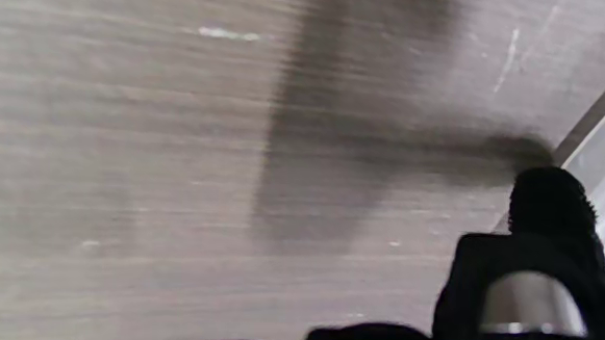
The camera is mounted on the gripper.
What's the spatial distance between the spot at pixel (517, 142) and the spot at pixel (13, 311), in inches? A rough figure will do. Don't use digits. five inches
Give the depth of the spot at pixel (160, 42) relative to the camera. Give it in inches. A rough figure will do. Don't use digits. four inches
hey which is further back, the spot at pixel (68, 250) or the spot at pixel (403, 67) the spot at pixel (68, 250)
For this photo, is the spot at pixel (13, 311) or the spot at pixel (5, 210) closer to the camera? the spot at pixel (5, 210)
